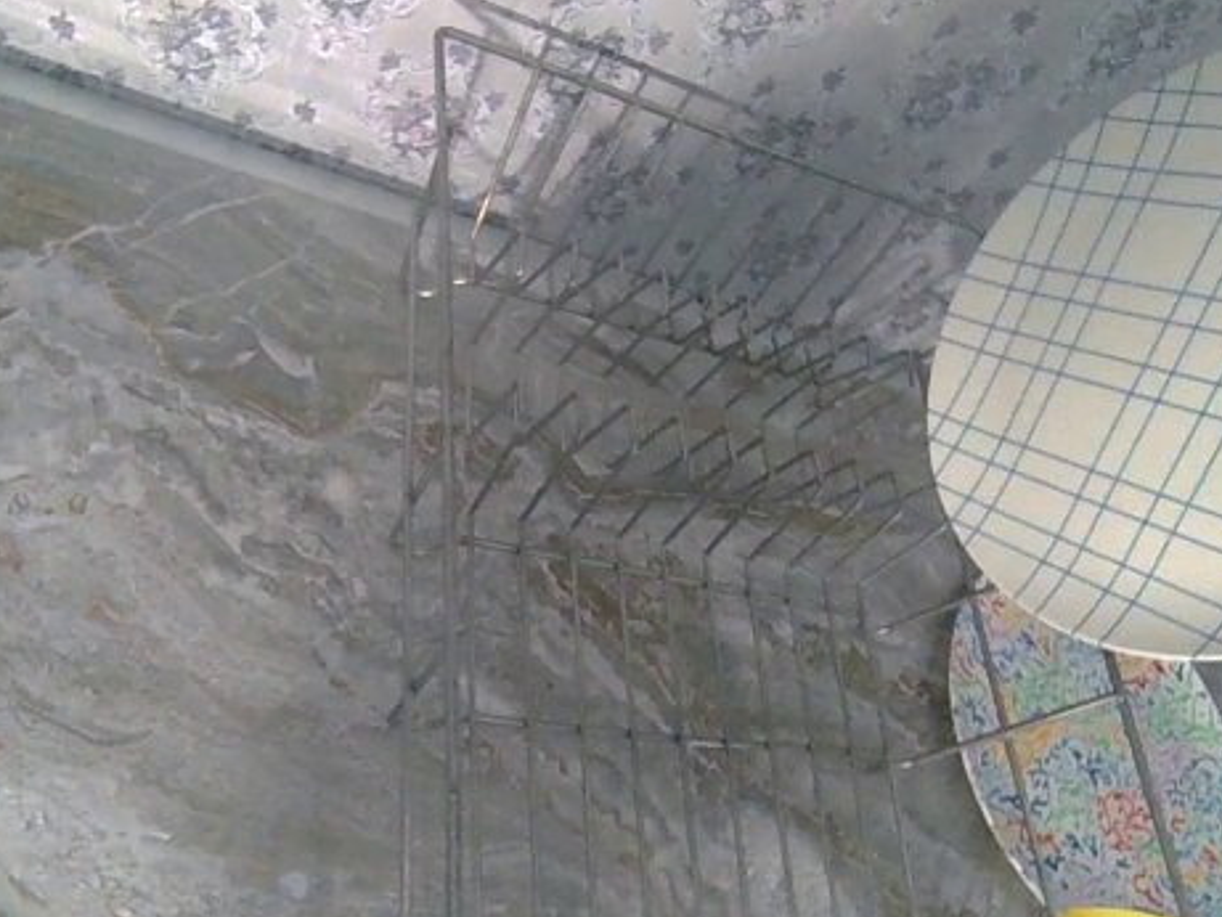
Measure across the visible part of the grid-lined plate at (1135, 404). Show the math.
Actual span ≈ 23.0 cm
Opposite edges: (1135, 96), (1135, 653)
Span in the image = 653 - 96 = 557 px
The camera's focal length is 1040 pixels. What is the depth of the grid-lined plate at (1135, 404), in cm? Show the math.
Distance = focal length · actual span / span in the image = 1040 · 23.0 / 557 = 42.9 cm
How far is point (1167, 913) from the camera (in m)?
0.594
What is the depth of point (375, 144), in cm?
54.6
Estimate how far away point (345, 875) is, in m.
0.402
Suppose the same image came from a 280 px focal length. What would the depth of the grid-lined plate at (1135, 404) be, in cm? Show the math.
Distance = focal length · actual span / span in the image = 280 · 23.0 / 557 = 11.6 cm
